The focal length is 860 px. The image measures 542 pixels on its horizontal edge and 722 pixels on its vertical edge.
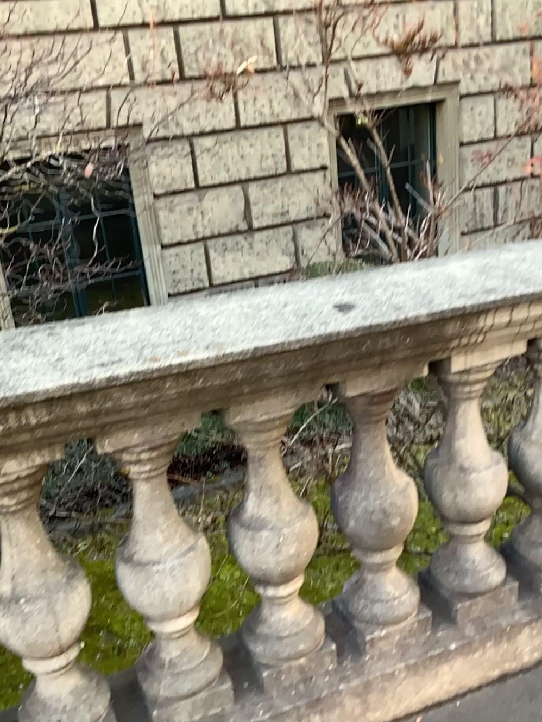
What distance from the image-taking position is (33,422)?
146 centimetres

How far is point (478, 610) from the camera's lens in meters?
2.11

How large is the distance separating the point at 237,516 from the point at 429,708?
72 centimetres

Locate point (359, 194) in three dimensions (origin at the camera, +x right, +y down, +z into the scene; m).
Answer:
(0.27, -0.51, 2.64)

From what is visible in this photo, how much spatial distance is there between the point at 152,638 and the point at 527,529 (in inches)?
38.9

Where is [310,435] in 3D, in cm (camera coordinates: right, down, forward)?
(14, 27, 311)

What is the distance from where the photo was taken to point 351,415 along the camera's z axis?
193cm

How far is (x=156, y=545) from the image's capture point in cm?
176

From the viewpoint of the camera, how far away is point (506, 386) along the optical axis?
204 centimetres

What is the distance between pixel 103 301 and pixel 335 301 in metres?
1.84

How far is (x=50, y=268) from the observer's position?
3200 millimetres

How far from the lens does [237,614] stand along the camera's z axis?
7.26 ft

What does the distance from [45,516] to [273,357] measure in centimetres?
86

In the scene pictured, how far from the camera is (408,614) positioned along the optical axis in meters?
2.09

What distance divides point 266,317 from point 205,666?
799 mm

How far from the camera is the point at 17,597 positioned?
5.42 feet

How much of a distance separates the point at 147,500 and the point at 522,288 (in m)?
0.89

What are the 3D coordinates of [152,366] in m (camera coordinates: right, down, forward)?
(-0.20, 0.01, 1.48)
